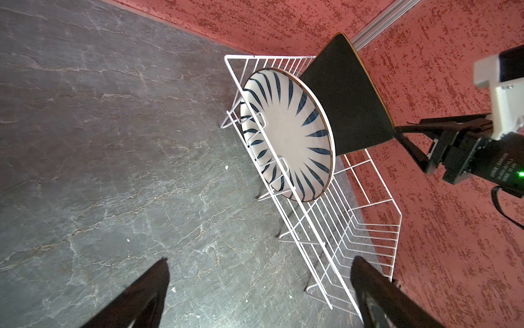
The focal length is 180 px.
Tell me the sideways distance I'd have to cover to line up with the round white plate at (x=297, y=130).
Right 5.5 cm.
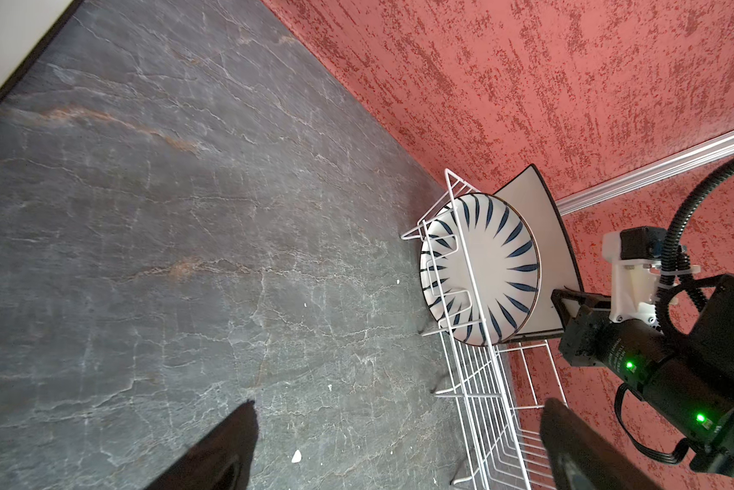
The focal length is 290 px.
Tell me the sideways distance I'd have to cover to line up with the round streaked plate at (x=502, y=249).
Right 14.1 cm.
